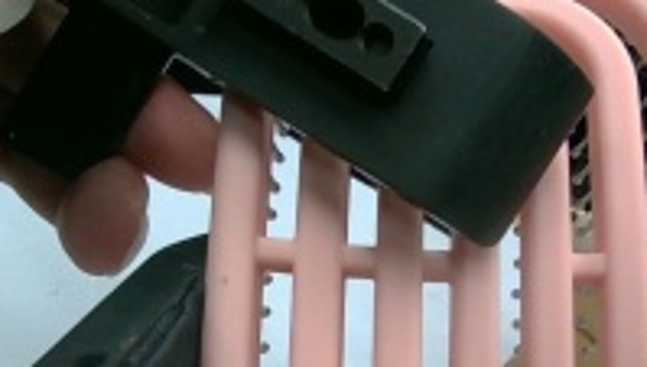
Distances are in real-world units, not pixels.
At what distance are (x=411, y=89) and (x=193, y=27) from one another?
27 millimetres

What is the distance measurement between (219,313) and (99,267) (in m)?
0.070

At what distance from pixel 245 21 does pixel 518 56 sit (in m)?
0.033

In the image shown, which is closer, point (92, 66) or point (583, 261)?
point (583, 261)

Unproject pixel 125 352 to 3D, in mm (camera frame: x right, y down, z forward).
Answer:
(-17, 15, 64)

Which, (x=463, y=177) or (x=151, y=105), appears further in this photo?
(x=151, y=105)

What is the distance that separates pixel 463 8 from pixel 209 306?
0.045 meters

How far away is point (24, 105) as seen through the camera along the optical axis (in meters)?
0.136

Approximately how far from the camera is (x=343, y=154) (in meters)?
0.082

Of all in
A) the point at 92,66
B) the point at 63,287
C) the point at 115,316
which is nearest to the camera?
the point at 115,316

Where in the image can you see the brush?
(508, 355)

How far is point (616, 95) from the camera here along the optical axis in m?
0.085

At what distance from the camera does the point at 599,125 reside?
8.5cm

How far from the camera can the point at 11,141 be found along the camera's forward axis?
138 mm

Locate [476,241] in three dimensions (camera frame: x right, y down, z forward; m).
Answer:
(0.017, 0.007, 0.078)

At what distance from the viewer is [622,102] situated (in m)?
0.085

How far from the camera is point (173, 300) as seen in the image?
0.247ft

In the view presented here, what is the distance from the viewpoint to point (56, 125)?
13.6 cm
